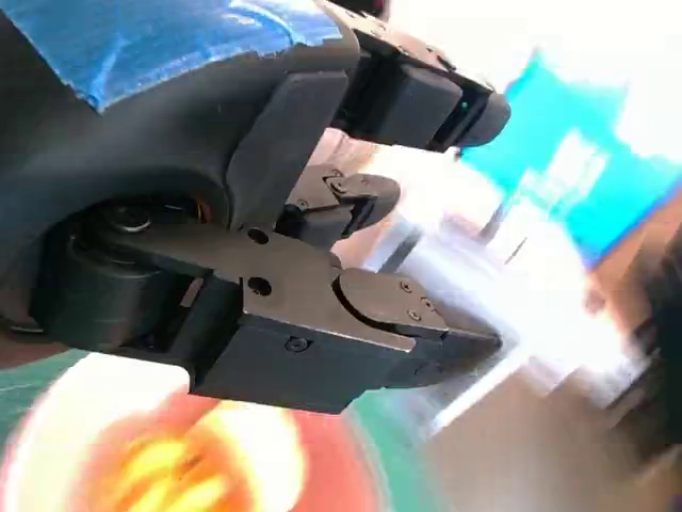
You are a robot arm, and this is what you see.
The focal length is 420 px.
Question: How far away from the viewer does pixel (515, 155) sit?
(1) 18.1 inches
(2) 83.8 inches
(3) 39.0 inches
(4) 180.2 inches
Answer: (3)

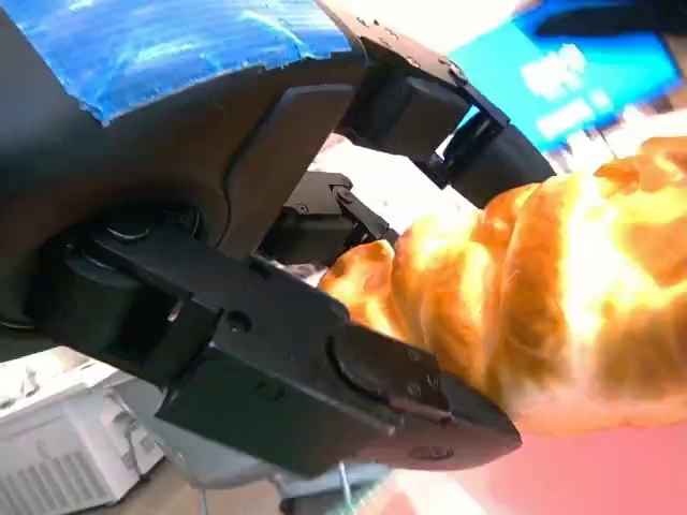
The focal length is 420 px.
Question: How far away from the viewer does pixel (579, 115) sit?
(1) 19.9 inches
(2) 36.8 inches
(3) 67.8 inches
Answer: (2)

